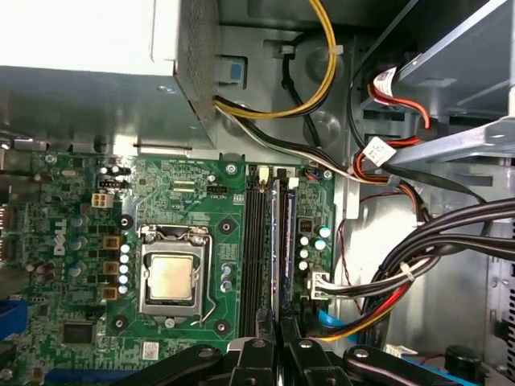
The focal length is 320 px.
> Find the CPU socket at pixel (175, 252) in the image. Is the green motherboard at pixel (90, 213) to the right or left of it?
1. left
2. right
1
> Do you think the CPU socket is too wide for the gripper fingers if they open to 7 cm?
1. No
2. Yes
1
